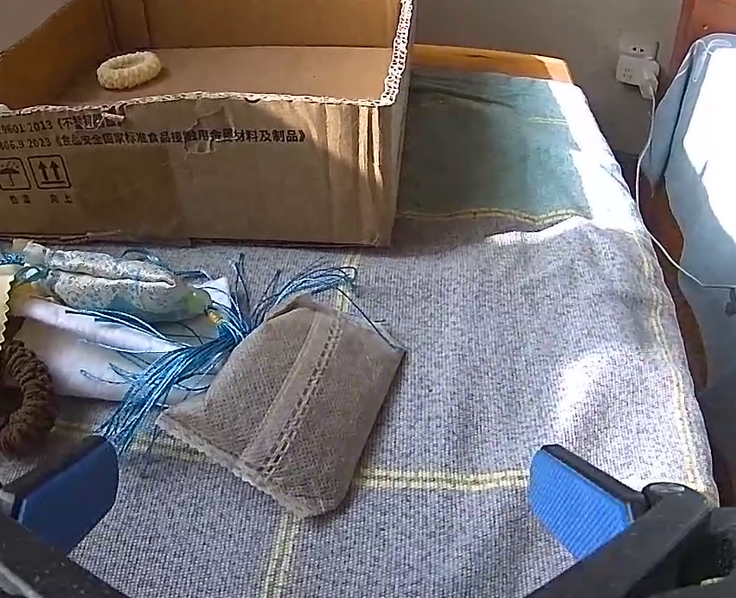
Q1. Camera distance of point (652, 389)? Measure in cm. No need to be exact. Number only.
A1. 24

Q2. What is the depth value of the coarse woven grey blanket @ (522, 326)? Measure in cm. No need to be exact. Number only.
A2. 27

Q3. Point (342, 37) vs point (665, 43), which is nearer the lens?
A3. point (342, 37)

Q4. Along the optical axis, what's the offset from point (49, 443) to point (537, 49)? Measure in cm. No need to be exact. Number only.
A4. 100

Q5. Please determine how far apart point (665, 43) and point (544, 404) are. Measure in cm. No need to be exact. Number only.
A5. 122

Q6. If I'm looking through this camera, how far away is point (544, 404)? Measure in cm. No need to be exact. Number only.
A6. 24

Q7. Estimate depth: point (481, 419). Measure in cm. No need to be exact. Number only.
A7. 23

